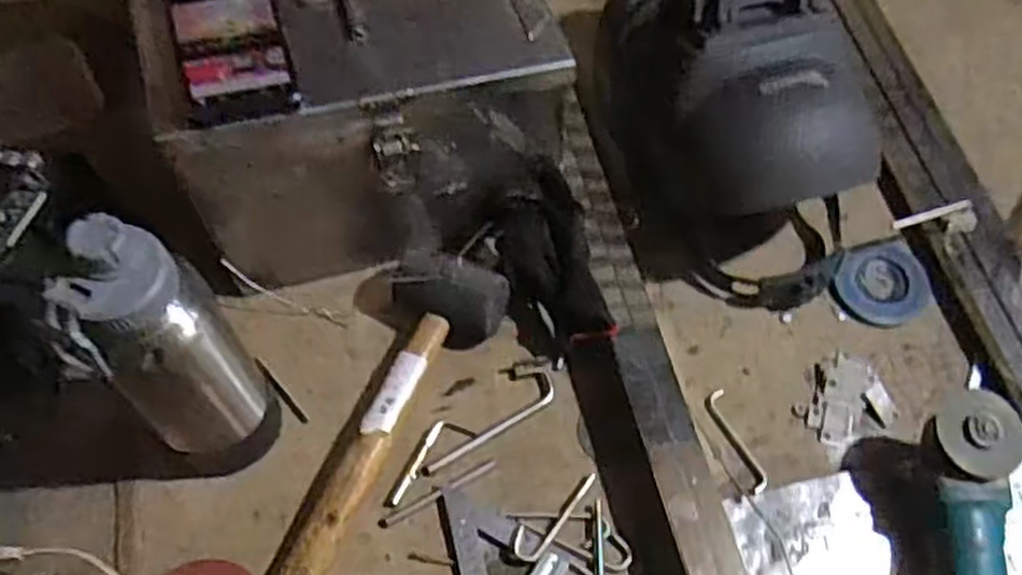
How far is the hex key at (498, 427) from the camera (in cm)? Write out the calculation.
Opposite edges: (433, 475), (547, 370)
Actual size: about 13.7 cm
Size in the image = sqrt((547 - 433)^2 + (475 - 370)^2) = 155 px
Focal length: about 810 px
Depth = focal length * actual size / size in the image = 810 * 13.7 / 155 = 71.6 cm
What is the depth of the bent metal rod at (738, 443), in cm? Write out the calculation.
Opposite edges: (711, 392), (761, 493)
Actual size: about 10.2 cm
Size in the image = sqrt((761 - 711)^2 + (493 - 392)^2) = 113 px
Depth = focal length * actual size / size in the image = 810 * 10.2 / 113 = 73.1 cm
